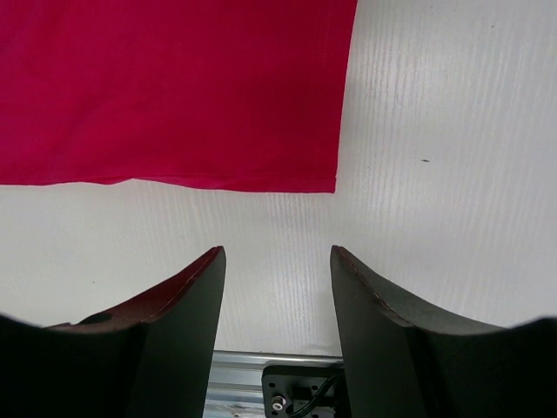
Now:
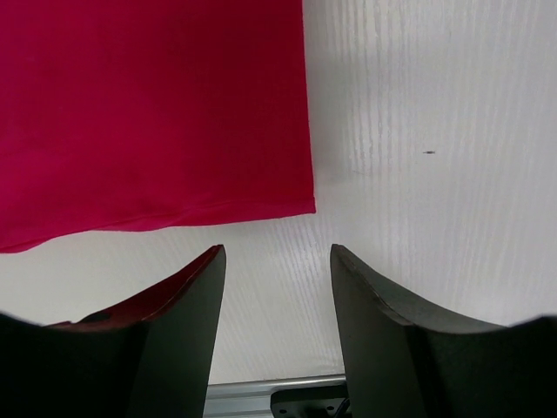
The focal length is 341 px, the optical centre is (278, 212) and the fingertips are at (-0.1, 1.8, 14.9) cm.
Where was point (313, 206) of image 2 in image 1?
[334, 187]
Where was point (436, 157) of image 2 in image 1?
[430, 165]
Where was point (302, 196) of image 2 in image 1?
[327, 177]
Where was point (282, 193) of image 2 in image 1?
[312, 172]
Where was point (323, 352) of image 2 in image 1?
[314, 332]
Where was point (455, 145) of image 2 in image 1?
[445, 159]
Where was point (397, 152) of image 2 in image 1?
[401, 156]
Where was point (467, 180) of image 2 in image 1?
[452, 187]
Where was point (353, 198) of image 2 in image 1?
[363, 188]
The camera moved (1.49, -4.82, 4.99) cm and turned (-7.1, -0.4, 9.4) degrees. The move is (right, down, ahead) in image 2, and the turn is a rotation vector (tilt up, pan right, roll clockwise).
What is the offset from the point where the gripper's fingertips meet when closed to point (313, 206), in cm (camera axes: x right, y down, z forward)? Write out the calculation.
Same point in image 1: (334, 187)
Lens distortion: small
Corrected for the turn = (334, 187) rotated by (7.1, 0.4, -9.4) degrees = (329, 135)
Shift in y = 135 − 206 = -71 px
Pixels from centre = 135 − 212 = -77 px
Depth = (focal length × move down − pixels from centre × move ahead) / shift = (341 × (-4.82) − (-77) × 4.99) / (-71) = (-1643.62 − (-384.23)) / (-71) = -1259.39 / (-71) = 17.7 cm
Right of the camera = (x − centre x) × depth / focal length = (313 − 278) × 17.7 / 341 = 1.8 cm
Down from the camera = (y − centre y) × depth / focal length = (206 − 212) × 17.7 / 341 = -0.3 cm
From the fingertips = (right, down, depth) − fingertips = (1.8, -0.3, 17.7) − (-0.1, 1.8, 14.9) = (1.9, -2.1, 2.8) cm
Between the fingers? no
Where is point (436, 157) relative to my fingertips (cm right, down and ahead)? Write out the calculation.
Same point in image 1: (430, 165)
Lens distortion: small
Corrected for the turn = (430, 165) rotated by (7.1, 0.4, -9.4) degrees = (424, 95)
Shift in y = 95 − 157 = -62 px
Pixels from centre = 95 − 212 = -117 px
Depth = (focal length × move down − pixels from centre × move ahead) / shift = (341 × (-4.82) − (-117) × 4.99) / (-62) = (-1643.62 − (-583.83)) / (-62) = -1059.79 / (-62) = 17.1 cm
Right of the camera = (x − centre x) × depth / focal length = (436 − 278) × 17.1 / 341 = 7.9 cm
Down from the camera = (y − centre y) × depth / focal length = (157 − 212) × 17.1 / 341 = -2.8 cm
From the fingertips = (right, down, depth) − fingertips = (7.9, -2.8, 17.1) − (-0.1, 1.8, 14.9) = (8.0, -4.6, 2.2) cm
Between the fingers? no
